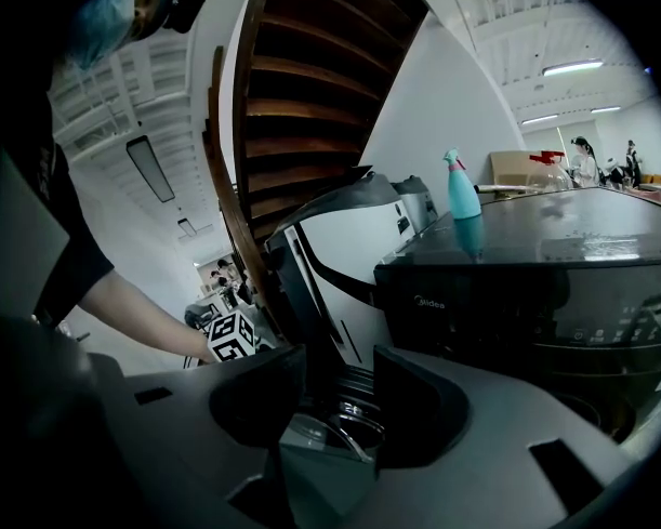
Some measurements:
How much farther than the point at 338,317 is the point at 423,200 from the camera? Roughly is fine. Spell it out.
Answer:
thirty-nine centimetres
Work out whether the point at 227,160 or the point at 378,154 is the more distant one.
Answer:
the point at 378,154
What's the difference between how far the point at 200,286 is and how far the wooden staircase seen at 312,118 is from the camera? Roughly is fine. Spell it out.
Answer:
two hundred thirty-five centimetres
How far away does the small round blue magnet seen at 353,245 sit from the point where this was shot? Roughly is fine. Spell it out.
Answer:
not visible
